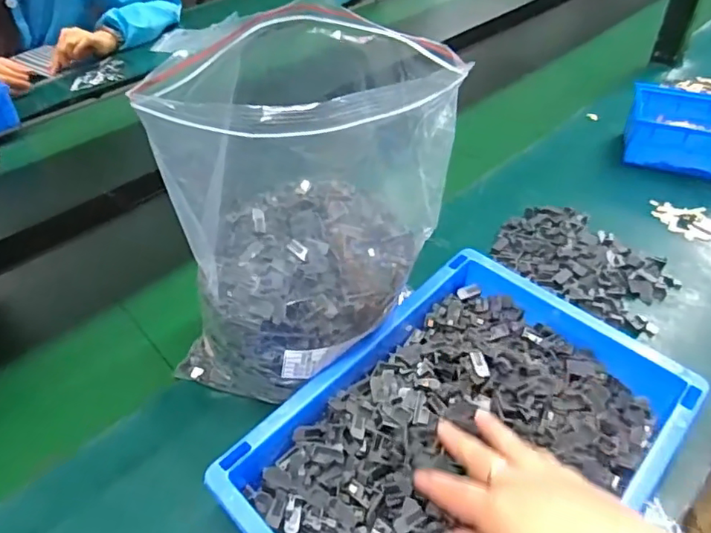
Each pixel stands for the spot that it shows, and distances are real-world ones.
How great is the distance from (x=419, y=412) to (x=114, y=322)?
316 mm

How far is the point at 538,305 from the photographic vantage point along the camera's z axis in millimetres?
506

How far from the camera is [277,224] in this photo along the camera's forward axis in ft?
1.376

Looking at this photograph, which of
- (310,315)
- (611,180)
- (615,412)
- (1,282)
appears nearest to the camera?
(310,315)

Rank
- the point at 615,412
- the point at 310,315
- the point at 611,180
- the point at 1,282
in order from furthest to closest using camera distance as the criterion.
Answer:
the point at 611,180 > the point at 1,282 > the point at 615,412 > the point at 310,315

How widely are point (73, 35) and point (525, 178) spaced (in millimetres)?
889

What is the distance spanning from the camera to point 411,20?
1.414 metres

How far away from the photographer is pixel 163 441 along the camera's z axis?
45.4cm

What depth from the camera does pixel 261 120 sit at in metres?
0.269

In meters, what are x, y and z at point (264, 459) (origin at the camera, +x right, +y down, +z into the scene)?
(-0.067, 0.137, 0.401)

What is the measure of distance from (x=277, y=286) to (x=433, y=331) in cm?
16.8

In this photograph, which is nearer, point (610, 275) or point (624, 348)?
point (624, 348)

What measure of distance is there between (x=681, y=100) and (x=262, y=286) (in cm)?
68.8

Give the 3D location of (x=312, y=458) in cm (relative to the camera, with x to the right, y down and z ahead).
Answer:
(-3.2, 13.5, 40.2)

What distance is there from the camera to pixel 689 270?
631 mm

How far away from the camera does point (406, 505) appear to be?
1.238ft

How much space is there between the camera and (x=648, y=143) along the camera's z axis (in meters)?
0.735

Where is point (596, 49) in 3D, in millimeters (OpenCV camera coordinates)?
(457, -419, 1056)

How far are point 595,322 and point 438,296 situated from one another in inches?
5.10

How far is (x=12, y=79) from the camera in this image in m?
0.951

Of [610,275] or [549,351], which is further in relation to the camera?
[610,275]

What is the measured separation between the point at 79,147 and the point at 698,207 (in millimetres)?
942

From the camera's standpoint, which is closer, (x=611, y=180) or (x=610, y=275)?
(x=610, y=275)
